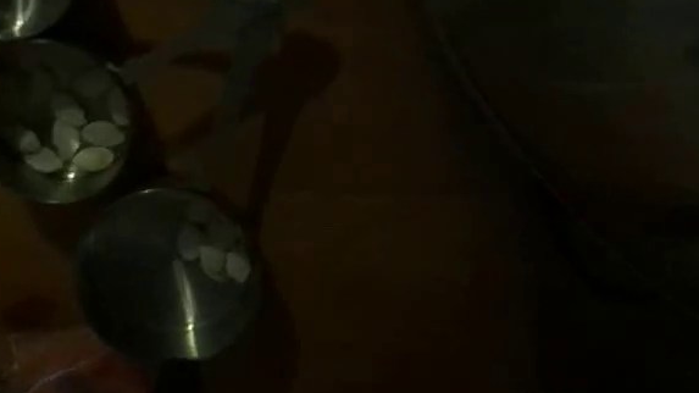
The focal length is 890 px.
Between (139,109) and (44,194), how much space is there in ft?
0.191

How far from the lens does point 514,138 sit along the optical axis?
37.0cm

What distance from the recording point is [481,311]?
467mm

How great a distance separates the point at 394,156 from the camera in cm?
43.2

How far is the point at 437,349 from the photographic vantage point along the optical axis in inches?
18.65

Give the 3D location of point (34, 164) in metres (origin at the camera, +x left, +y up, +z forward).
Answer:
(0.144, 0.015, 0.403)

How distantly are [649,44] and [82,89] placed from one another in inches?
9.83

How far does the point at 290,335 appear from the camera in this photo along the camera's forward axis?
0.462 meters

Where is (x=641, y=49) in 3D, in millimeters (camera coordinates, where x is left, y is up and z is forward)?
(-79, 39, 255)

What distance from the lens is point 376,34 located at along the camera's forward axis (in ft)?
1.343

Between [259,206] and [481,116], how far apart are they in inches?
4.45

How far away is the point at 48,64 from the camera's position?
0.390m

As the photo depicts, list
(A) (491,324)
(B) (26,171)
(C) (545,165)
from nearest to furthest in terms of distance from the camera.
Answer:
(C) (545,165), (B) (26,171), (A) (491,324)

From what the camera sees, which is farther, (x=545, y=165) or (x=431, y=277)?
(x=431, y=277)

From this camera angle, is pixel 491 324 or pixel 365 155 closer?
pixel 365 155

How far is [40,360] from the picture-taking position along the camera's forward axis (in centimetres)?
42.5

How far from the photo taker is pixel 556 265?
462 millimetres

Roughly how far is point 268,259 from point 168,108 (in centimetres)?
9.0

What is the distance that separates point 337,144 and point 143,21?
0.104m

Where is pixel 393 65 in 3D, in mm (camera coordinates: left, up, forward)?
(-19, 59, 415)

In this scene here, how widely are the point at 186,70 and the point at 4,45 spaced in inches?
3.16

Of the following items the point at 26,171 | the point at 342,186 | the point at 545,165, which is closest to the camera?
the point at 545,165
